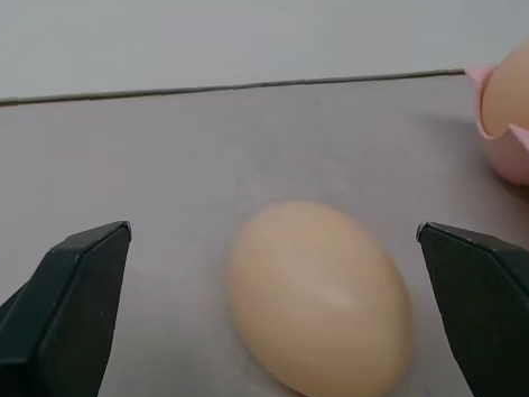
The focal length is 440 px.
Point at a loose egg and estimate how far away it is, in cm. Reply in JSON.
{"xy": [321, 301], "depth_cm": 8.8}
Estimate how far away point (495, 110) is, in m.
0.138
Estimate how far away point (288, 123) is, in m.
0.170
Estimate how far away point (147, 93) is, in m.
0.179
